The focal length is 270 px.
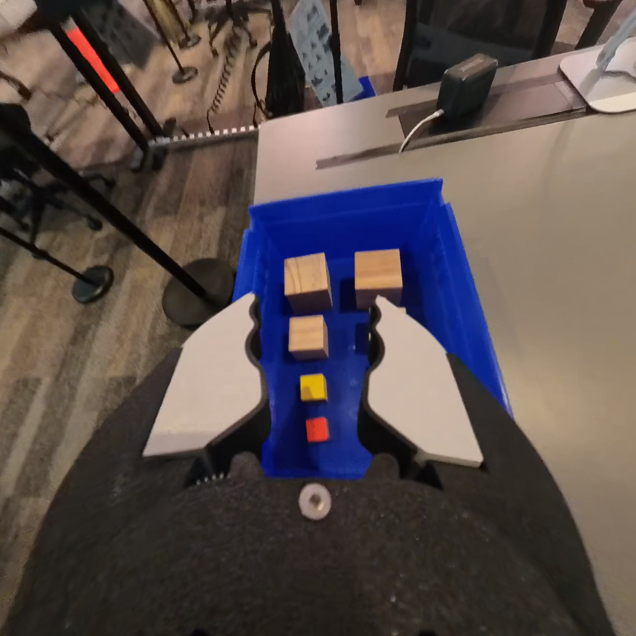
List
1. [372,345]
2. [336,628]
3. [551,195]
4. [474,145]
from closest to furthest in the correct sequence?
[336,628] < [372,345] < [551,195] < [474,145]

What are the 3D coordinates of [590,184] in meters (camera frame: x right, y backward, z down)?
(0.365, -0.358, -0.179)

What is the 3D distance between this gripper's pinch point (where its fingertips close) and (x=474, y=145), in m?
0.460

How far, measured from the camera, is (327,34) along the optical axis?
123.6 centimetres

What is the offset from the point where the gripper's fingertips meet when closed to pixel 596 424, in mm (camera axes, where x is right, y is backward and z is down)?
(261, -106, 110)

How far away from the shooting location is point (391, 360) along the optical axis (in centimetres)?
8.7

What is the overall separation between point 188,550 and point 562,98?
0.693m

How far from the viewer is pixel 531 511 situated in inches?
2.06

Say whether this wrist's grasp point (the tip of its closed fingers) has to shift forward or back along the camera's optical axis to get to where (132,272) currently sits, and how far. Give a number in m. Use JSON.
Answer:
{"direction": "forward", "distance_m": 1.368}

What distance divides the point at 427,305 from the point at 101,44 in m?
2.361

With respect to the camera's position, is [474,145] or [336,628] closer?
[336,628]

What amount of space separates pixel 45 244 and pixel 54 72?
2.911 m

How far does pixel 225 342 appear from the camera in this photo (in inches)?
3.66

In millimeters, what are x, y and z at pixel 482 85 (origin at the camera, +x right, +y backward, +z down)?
(261, -424, -370)

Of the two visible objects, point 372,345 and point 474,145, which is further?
point 474,145

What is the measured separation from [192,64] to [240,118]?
1.233 metres

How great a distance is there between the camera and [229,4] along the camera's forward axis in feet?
8.010

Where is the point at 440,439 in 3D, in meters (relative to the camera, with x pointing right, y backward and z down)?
(0.030, -0.064, 0.029)

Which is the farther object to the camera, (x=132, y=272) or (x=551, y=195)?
(x=132, y=272)

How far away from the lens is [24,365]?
138.2 cm

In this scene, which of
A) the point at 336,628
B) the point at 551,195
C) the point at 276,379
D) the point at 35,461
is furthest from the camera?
the point at 35,461

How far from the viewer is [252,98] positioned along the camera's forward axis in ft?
6.661

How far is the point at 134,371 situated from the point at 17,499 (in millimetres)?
641

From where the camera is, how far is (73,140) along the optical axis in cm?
227.6

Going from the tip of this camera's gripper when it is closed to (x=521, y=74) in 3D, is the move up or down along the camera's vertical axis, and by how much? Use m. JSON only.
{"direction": "up", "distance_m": 0.423}

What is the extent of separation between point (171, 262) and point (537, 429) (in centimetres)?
119.2

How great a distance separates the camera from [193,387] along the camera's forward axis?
76 mm
